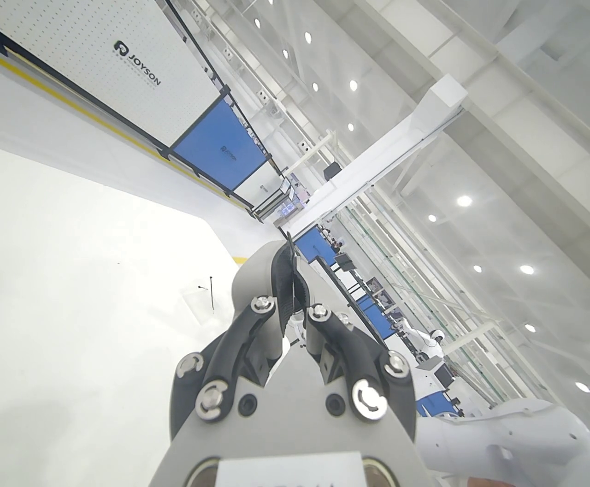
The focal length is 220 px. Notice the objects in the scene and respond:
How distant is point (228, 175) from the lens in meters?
3.043

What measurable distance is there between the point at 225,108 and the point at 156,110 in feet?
2.205

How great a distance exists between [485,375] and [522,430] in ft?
20.417

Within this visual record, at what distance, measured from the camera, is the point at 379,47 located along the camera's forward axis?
3436mm

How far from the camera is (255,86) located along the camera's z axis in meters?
5.439

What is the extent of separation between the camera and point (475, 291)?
4679mm

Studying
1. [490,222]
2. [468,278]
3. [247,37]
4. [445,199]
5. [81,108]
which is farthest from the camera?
[247,37]

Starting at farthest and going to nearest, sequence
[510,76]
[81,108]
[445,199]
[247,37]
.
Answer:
[247,37]
[445,199]
[510,76]
[81,108]

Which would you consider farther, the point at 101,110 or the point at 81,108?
the point at 101,110

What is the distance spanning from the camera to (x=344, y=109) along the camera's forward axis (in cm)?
490.4

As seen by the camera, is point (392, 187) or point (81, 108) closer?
point (81, 108)

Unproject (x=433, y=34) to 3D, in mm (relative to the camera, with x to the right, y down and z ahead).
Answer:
(1892, -3017, 2722)

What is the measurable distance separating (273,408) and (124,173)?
203.4 centimetres

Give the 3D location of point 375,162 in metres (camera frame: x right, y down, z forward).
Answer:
(1.533, -1.761, 3.821)

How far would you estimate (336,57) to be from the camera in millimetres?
4133

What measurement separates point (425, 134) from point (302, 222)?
2.496 m

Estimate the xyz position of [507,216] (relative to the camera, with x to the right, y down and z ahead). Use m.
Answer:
(3.500, -0.667, 3.346)

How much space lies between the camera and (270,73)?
17.692 feet

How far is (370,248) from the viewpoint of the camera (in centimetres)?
565.4

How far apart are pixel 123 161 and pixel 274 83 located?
5.525 m

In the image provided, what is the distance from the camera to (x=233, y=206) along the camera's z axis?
10.797 feet

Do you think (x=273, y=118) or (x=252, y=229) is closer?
(x=252, y=229)

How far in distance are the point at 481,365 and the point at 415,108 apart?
17.935 feet
